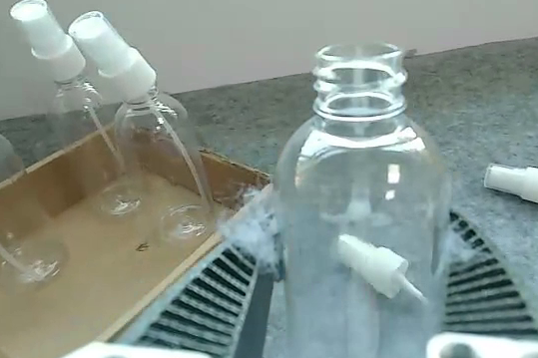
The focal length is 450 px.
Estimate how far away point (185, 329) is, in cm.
9.0
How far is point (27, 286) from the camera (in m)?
0.269
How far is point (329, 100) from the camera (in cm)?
10.9
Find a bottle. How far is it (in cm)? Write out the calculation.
Pixel: (361, 216)
Opposite edges: (279, 219), (447, 219)
Size in the image = 447 - 279 = 168 px
True size ≈ 4.2 cm
Depth = focal length · true size / size in the image = 450 · 4.2 / 168 = 11.2 cm
